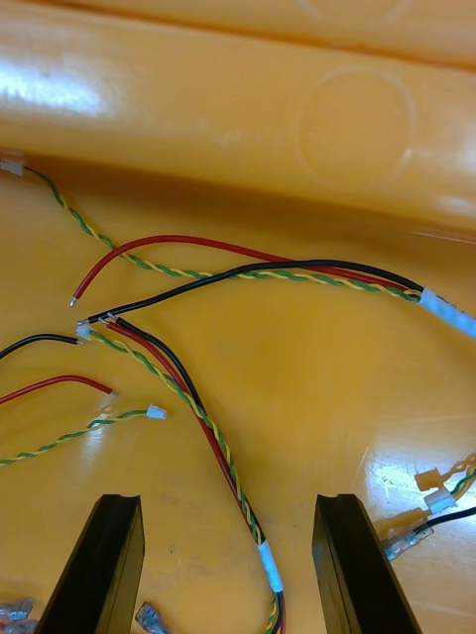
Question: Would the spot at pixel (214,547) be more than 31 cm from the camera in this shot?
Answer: no

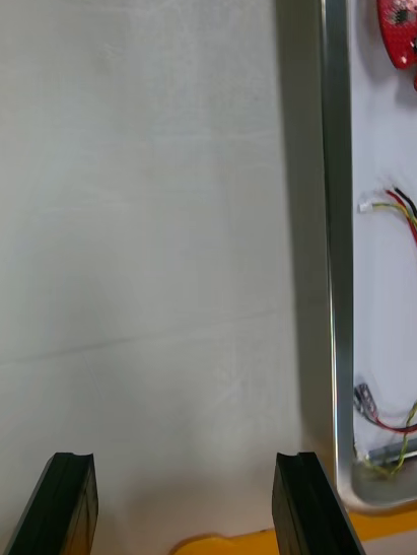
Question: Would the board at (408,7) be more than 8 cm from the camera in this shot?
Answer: yes

